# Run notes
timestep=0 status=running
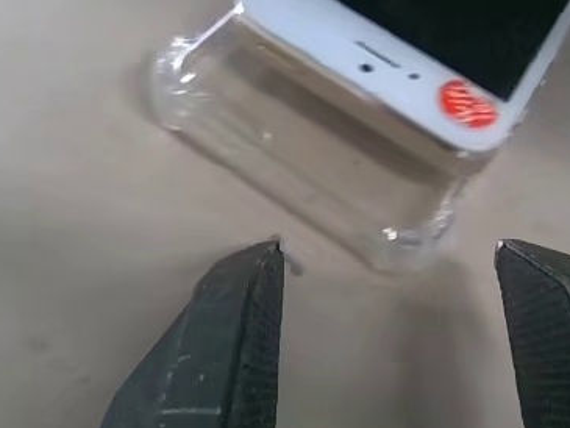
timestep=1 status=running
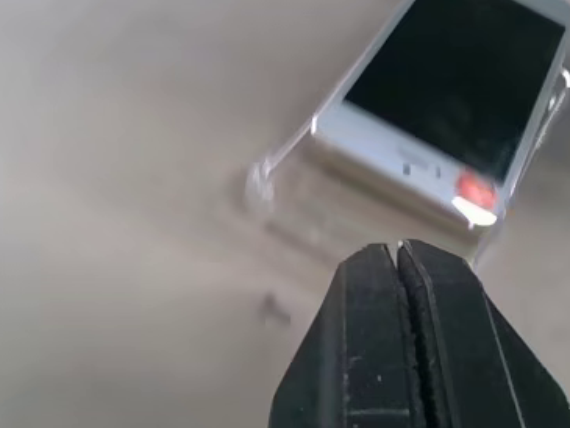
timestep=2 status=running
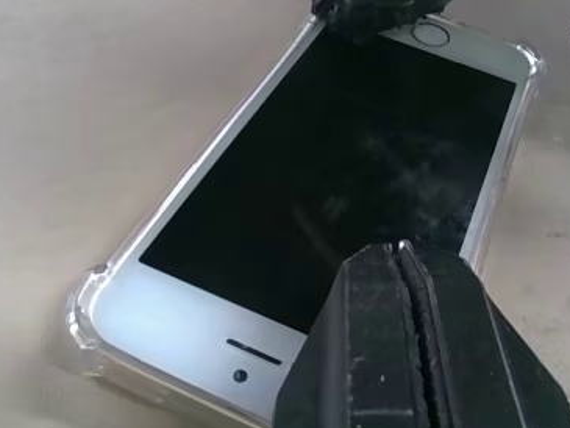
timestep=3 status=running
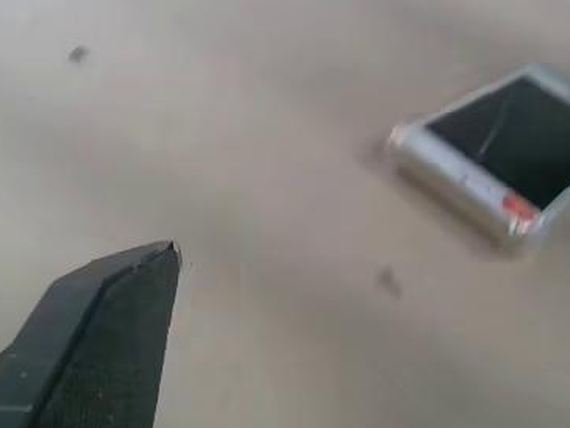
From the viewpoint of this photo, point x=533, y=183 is 20.6 cm away.
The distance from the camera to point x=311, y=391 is 13.7 cm.
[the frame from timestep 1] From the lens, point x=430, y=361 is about 6.3 cm away.
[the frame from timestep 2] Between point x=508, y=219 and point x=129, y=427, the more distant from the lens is point x=508, y=219.
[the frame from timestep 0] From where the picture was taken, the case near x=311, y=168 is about 11.8 cm away.
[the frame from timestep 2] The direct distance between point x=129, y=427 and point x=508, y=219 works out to 8.5 cm.
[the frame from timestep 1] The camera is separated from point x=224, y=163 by 16.3 cm.
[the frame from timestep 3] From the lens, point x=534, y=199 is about 19.8 cm away.
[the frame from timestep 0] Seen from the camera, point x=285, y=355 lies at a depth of 9.6 cm.
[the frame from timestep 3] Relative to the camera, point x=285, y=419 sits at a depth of 13.0 cm.
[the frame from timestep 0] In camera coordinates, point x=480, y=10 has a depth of 12.8 cm.
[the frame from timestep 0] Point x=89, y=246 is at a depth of 10.1 cm.
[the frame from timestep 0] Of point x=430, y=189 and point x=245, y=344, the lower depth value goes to point x=245, y=344.
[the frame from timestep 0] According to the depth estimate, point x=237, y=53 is 12.9 cm from the camera.
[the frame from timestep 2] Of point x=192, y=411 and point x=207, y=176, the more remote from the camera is point x=207, y=176.
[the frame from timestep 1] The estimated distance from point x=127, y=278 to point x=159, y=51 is 8.2 cm.
